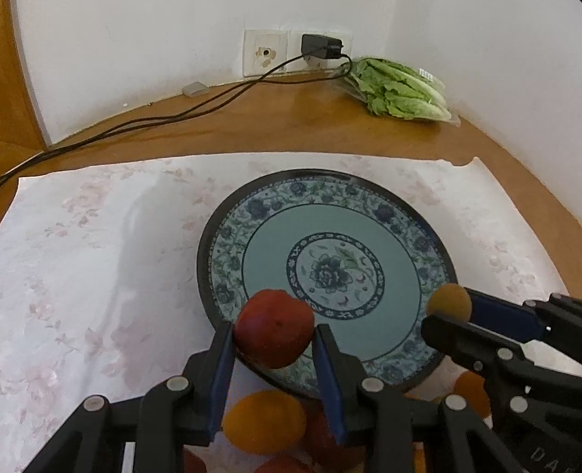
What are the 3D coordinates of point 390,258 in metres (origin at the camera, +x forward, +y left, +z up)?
(0.195, -0.072, -0.015)

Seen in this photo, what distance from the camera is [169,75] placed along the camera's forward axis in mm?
341

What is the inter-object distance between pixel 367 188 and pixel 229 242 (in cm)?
12.0

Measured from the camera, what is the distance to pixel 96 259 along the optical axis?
0.164 metres

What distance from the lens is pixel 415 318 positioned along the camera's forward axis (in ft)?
0.541

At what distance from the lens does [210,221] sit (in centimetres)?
17.3

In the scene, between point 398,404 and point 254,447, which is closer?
point 398,404

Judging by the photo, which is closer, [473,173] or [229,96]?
[473,173]

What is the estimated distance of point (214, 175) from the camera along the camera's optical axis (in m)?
0.244

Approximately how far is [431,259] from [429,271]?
1.1cm

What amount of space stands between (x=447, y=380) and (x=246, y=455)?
130 mm

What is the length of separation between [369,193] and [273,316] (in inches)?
6.09

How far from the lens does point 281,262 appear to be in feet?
0.587

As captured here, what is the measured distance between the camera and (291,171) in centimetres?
21.8

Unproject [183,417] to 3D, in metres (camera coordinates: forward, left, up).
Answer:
(0.062, 0.029, -0.050)

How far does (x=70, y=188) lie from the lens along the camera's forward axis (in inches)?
8.27

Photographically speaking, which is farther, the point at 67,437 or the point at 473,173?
the point at 473,173

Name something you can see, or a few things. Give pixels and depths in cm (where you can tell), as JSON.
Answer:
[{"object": "wall socket", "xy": [298, 65]}, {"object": "blue patterned plate", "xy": [375, 211], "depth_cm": 21.9}, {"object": "red apple", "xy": [273, 328], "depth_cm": 10.1}, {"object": "black cable", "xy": [135, 128]}]
